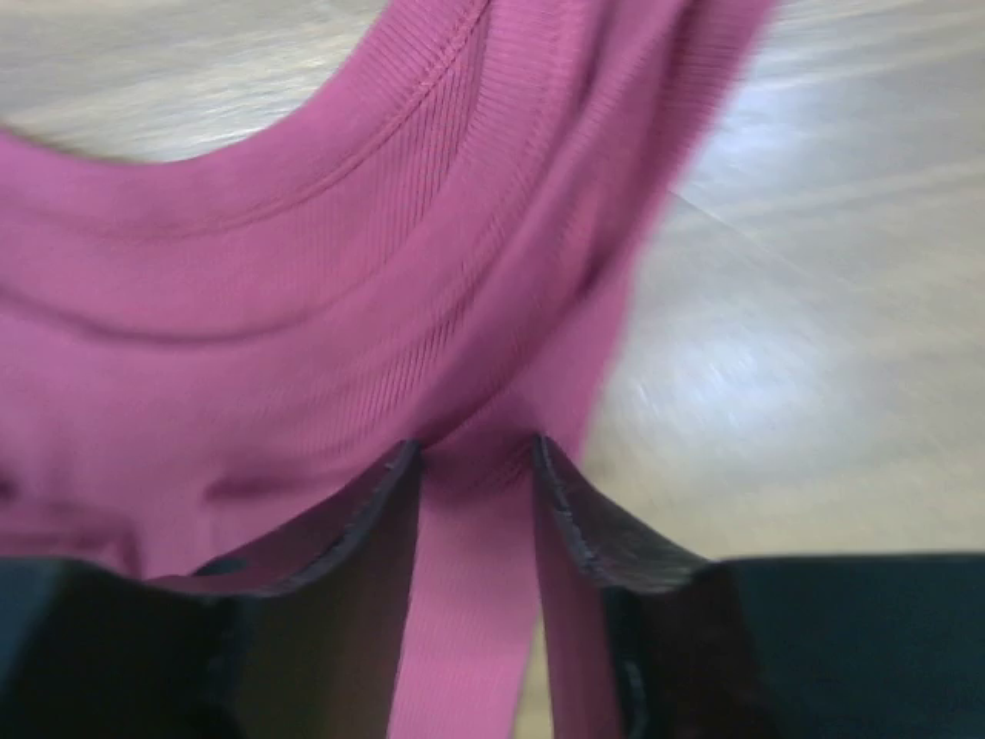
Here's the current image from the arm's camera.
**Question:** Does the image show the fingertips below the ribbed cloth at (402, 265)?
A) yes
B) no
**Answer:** A

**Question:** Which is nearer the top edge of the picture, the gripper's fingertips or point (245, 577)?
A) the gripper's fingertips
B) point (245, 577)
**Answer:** A

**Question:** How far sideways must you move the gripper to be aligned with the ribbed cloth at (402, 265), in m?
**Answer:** 0.017 m left

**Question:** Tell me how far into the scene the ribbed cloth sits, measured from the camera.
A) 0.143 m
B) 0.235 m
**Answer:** A

